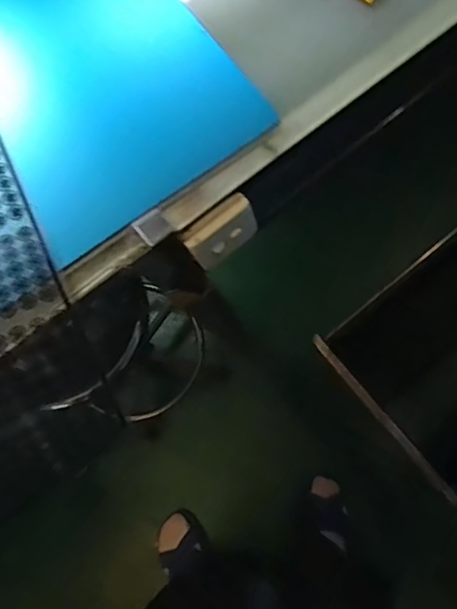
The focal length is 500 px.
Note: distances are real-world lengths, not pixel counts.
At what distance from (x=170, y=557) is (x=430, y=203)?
115.5cm

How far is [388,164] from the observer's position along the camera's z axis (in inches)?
52.39

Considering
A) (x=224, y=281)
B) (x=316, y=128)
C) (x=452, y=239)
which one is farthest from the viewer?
(x=224, y=281)

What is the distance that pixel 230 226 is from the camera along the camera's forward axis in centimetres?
58.5

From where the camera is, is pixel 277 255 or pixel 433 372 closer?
pixel 433 372

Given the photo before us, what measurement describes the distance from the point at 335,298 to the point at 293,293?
12.5 cm

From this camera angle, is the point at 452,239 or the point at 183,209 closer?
the point at 183,209

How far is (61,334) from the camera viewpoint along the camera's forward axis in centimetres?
54.9

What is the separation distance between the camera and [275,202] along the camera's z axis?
2.110 ft

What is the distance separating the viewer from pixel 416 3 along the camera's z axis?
55.9 cm

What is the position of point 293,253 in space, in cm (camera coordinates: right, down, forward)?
(19.0, -14.4, 137.1)

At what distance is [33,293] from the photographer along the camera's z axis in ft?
1.78

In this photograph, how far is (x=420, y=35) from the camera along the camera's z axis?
0.53 metres

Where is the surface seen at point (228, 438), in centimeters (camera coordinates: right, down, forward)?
(1.0, 36.4, 138.7)

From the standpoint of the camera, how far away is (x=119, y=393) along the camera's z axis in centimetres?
129.2

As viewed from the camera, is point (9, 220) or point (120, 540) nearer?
point (9, 220)

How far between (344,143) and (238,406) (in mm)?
916

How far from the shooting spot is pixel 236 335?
1373 millimetres

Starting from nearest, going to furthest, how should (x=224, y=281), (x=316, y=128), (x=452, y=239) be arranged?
(x=316, y=128), (x=452, y=239), (x=224, y=281)

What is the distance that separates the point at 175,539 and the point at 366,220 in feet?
3.14

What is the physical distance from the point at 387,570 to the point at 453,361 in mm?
523

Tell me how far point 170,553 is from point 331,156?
99.4cm

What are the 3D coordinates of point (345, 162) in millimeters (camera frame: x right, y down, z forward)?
(323, -388, 1308)
